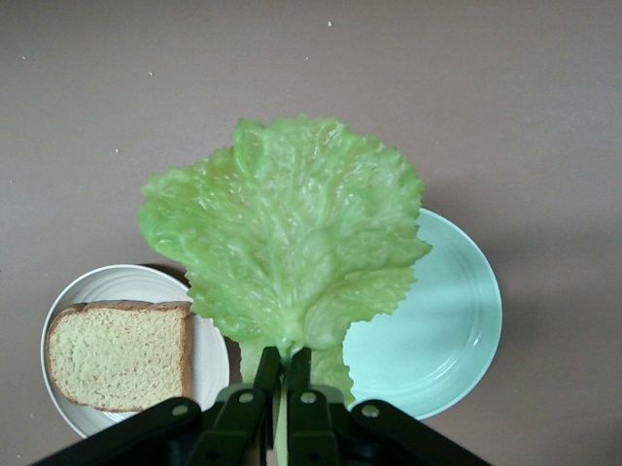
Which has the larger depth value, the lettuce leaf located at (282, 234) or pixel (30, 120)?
Pixel (30, 120)

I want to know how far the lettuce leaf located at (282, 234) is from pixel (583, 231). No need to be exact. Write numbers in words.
Thirty centimetres

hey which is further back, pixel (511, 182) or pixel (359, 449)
Pixel (511, 182)

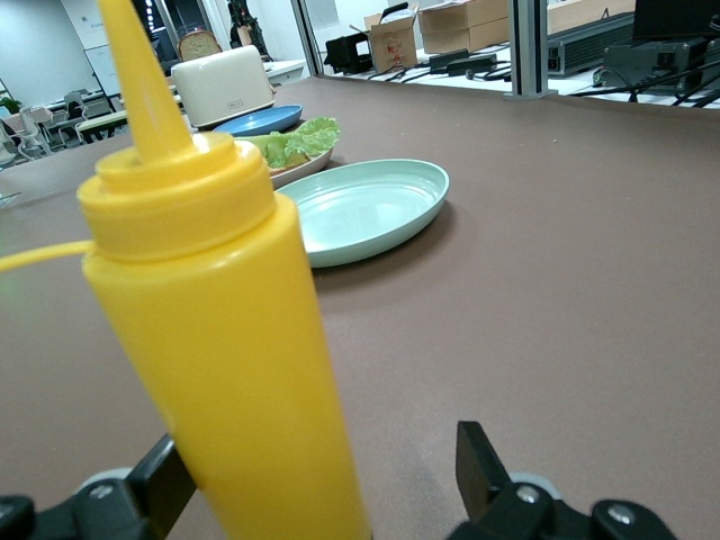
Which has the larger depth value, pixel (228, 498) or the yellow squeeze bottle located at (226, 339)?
Pixel (228, 498)

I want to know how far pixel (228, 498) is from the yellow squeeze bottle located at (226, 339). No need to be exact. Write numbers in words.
Five centimetres

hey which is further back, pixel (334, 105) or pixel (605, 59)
Pixel (334, 105)

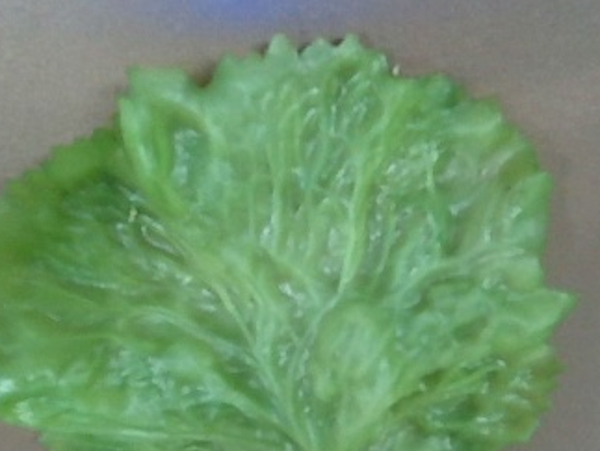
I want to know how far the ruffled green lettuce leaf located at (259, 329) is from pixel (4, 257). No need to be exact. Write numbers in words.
Five centimetres

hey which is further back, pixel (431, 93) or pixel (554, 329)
Pixel (554, 329)

